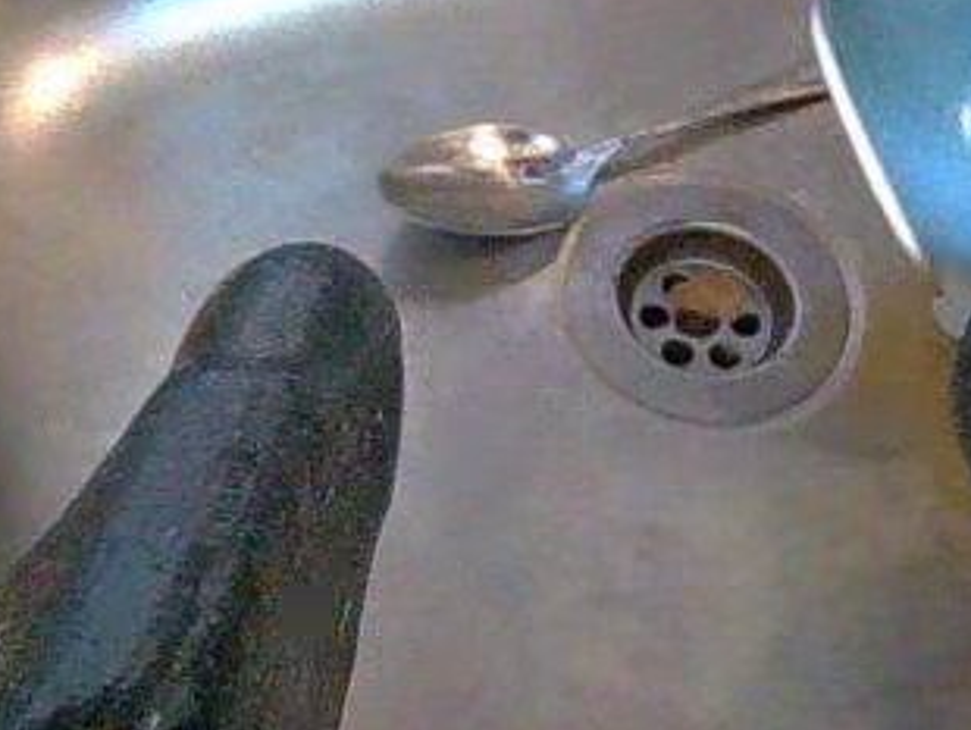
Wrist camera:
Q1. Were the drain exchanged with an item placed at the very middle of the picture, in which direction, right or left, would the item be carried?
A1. Right

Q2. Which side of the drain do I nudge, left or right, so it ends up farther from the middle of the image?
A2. Left

